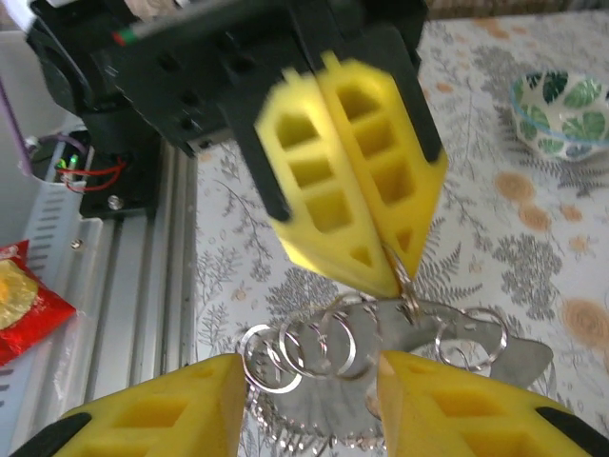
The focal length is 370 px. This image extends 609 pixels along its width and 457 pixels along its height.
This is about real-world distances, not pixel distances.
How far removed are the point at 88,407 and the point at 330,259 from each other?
2.34 inches

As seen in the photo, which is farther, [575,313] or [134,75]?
[575,313]

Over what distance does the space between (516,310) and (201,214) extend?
28.7 centimetres

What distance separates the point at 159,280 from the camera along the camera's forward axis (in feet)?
1.032

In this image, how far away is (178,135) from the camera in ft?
0.418

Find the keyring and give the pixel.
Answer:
(333, 347)

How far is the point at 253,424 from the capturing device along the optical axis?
0.248 m

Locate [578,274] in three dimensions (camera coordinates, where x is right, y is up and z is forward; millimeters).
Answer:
(235, -40, 319)

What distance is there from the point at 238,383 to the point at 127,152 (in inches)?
13.60

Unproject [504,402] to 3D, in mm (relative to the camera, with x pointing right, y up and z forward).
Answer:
(35, -31, 65)

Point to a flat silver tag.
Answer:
(495,357)

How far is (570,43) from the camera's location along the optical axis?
555mm

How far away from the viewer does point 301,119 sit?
0.098 metres

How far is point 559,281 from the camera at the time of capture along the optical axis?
1.032 ft

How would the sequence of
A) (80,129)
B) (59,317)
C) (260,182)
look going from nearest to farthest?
(260,182), (59,317), (80,129)

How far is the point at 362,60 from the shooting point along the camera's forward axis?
0.322 ft

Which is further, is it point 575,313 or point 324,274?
point 575,313

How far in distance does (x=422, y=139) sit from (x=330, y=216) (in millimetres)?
32

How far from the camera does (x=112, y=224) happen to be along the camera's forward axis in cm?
34.6
